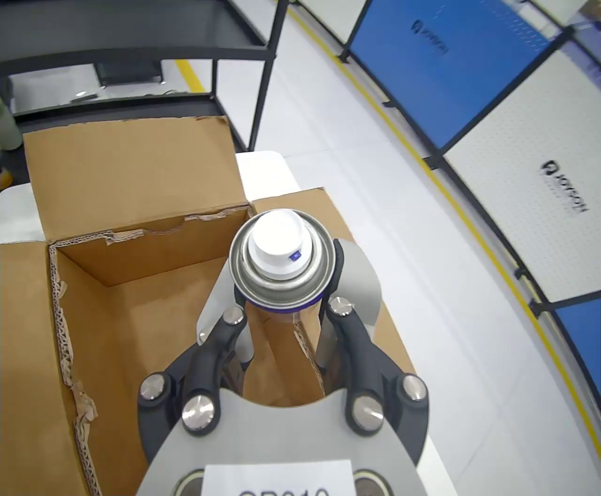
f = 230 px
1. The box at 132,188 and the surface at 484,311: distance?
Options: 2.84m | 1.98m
1.98m
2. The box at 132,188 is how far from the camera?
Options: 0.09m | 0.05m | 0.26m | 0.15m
0.26m
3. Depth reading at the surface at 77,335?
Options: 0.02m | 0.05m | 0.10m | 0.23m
0.23m
